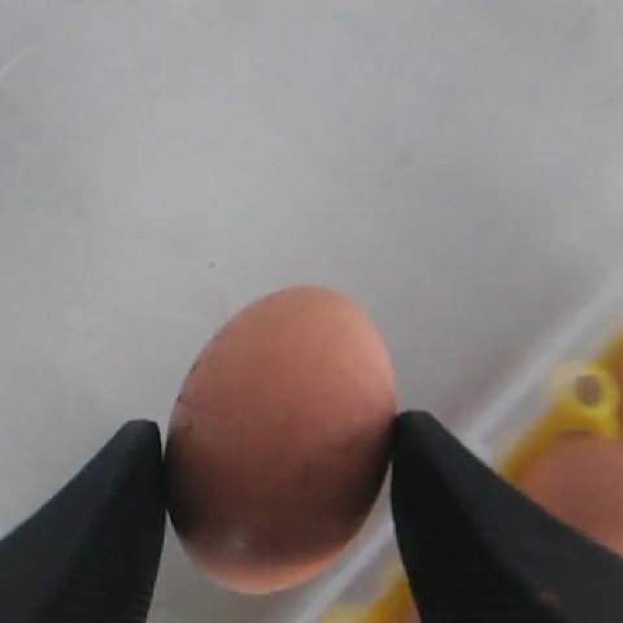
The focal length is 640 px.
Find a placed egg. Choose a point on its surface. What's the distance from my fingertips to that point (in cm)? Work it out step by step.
Where the fingertips would meet: at (275, 466), depth ~ 12.0 cm
Placed egg: at (277, 447), depth ~ 9.8 cm
Ahead = object depth - fingertip depth = 9.8 - 12.0 = -2.2 cm
Right of the fingertips ~ 0.0 cm
Down from the fingertips ~ -0.9 cm
Total distance = sqrt(ahead**2 + right**2 + down**2) = sqrt((-2.2)**2 + 0.0**2 + (-0.9)**2) = 2.4 cm
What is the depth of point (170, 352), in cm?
23.2
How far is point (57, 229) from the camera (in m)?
0.245
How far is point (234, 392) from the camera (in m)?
0.103
